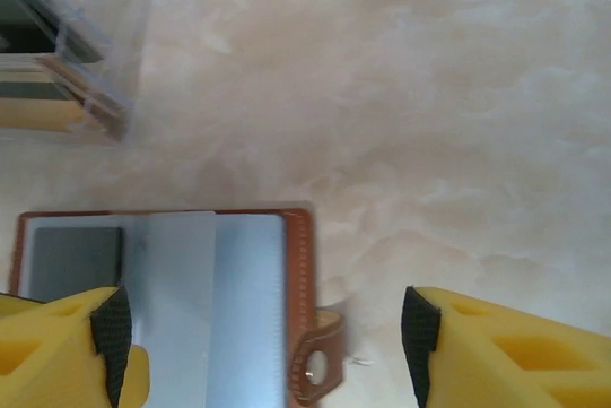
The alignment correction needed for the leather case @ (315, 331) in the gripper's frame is 1.9 centimeters right and 6.5 centimeters down.
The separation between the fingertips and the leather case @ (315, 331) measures 8.5 centimeters.
